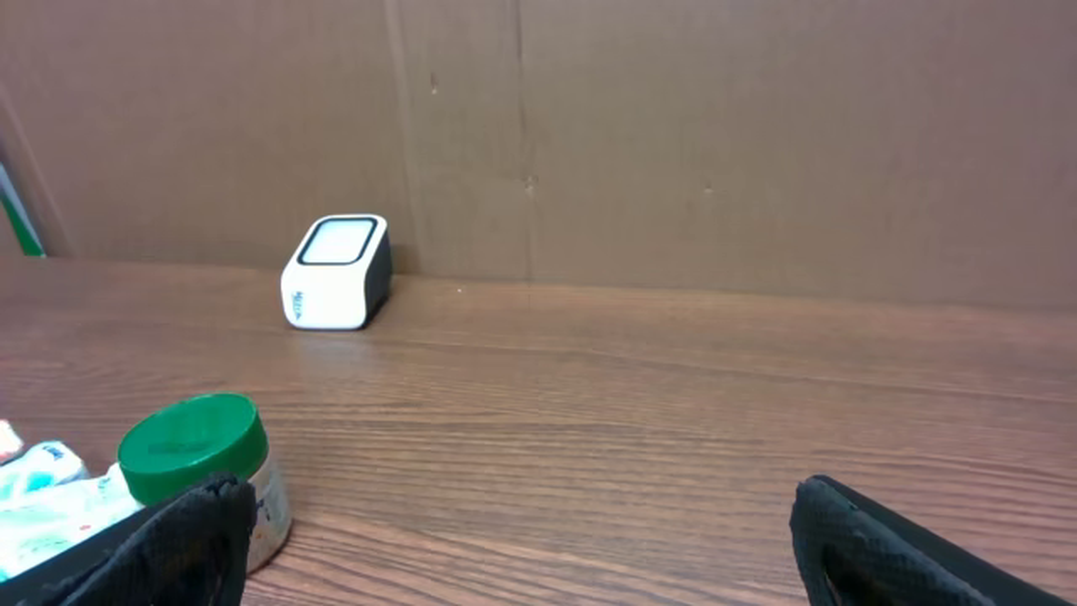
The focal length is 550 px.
[request] Hit the jar sideways toward the nearest side edge of the frame. Which way is that, left or right?
[reply] Left
[request] If objects were handed over in order from the top of the image to the bottom, which of the white barcode scanner or the jar would be handed over first?
[reply] The white barcode scanner
